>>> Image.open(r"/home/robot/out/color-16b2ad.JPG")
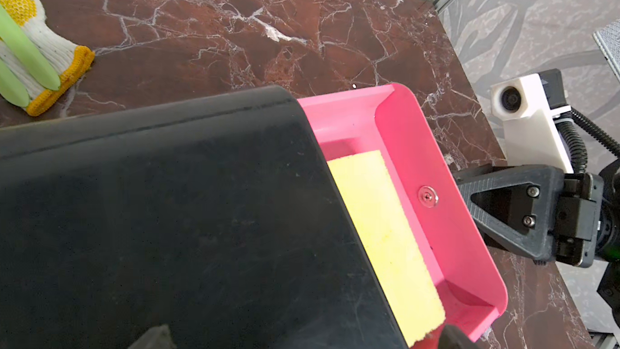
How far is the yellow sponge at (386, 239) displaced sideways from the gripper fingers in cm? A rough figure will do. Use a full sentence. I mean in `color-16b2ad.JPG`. Seen from the wrist camera, the yellow sponge at (386, 239) is offset from the fingertips by 6 cm right.
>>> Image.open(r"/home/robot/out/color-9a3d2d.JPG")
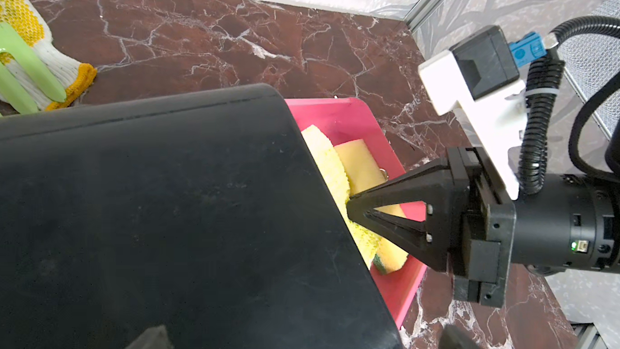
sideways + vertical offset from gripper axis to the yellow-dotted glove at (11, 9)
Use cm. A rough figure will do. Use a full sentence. You point straight at the yellow-dotted glove at (11, 9) after moving 29 cm left and 9 cm up.
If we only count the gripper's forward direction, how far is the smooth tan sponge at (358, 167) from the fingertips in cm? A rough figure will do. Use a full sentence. Projected onto the approach axis, the distance from the fingertips to the smooth tan sponge at (358, 167) comes to 20 cm.
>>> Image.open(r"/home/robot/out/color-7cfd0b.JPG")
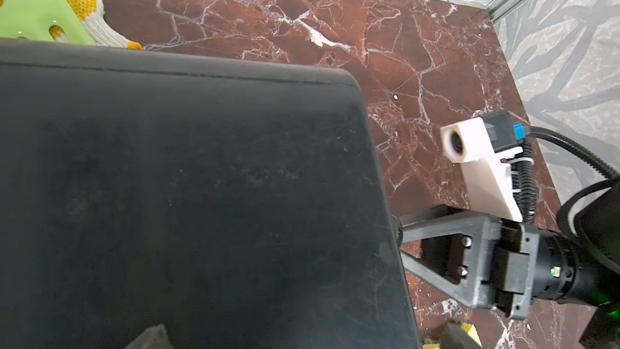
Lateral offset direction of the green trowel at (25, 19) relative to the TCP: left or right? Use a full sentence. Relative to the end effector, the green trowel at (25, 19) falls on the left.
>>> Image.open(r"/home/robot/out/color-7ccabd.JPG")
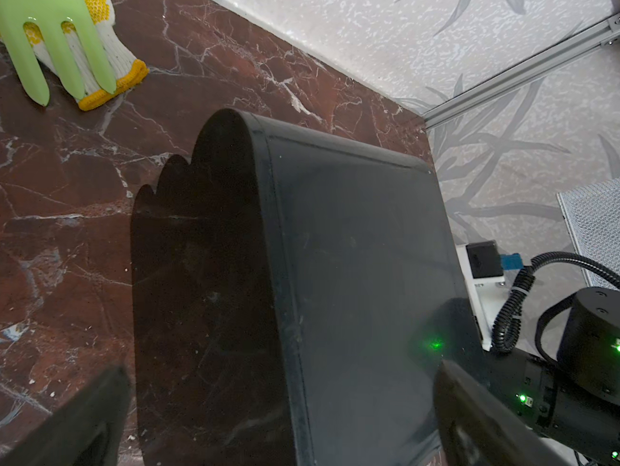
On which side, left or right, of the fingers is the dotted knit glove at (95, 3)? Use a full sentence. With the gripper as reference, the dotted knit glove at (95, 3) sits to the left.
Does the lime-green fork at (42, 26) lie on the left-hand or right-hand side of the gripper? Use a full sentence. The lime-green fork at (42, 26) is positioned to the gripper's left.
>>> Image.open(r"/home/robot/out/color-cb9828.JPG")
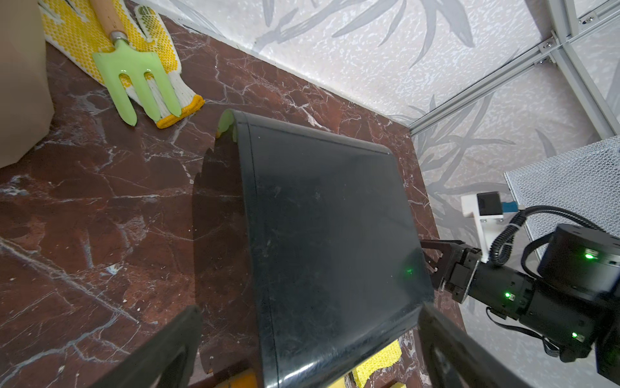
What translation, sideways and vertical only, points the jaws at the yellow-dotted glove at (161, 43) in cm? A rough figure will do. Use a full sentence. The in-plane displacement between the gripper axis and the yellow-dotted glove at (161, 43) amounts to 21 cm left and 13 cm up.
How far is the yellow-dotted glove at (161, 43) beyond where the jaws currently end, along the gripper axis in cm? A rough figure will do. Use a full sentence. Along where the gripper points, the separation between its tips and the yellow-dotted glove at (161, 43) is 31 cm.
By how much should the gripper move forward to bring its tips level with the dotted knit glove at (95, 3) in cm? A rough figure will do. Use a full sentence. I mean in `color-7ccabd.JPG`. The along-axis distance from the fingertips to the dotted knit glove at (95, 3) works out to 29 cm.
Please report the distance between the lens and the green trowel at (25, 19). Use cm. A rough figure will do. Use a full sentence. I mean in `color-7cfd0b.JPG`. Along the camera's viewing axis, the green trowel at (25, 19) is 26 cm out.
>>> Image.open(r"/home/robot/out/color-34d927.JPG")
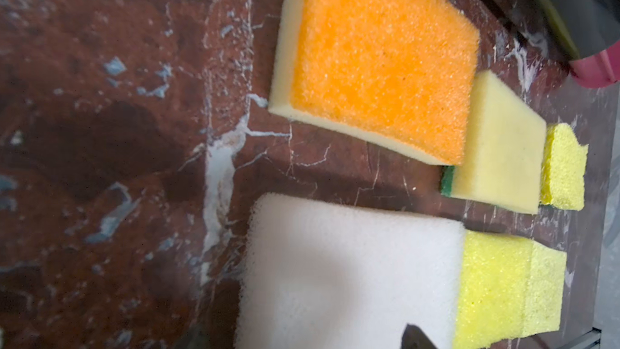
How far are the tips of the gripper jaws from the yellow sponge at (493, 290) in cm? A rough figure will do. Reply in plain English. Straight-line range from the fingertips to the yellow sponge at (493, 290): 17 cm.
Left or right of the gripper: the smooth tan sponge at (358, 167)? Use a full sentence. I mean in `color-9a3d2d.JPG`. For alignment with the smooth tan sponge at (358, 167), the direction of travel is right.
